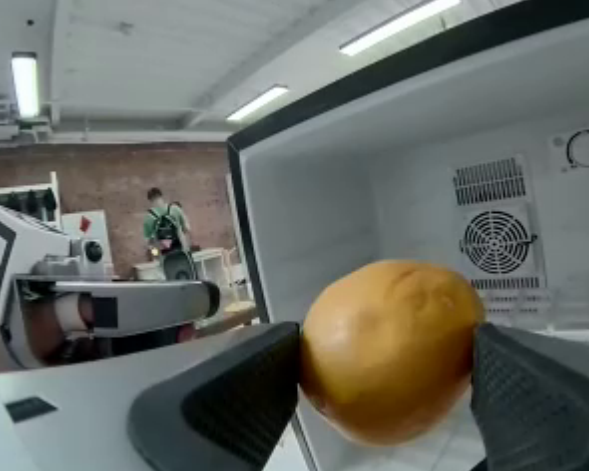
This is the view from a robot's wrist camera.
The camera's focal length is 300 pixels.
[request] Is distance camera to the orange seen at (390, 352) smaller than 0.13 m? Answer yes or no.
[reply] Yes
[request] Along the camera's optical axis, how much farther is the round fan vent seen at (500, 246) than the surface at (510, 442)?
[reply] 0.24 m
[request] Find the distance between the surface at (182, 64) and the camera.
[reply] 3.04 m
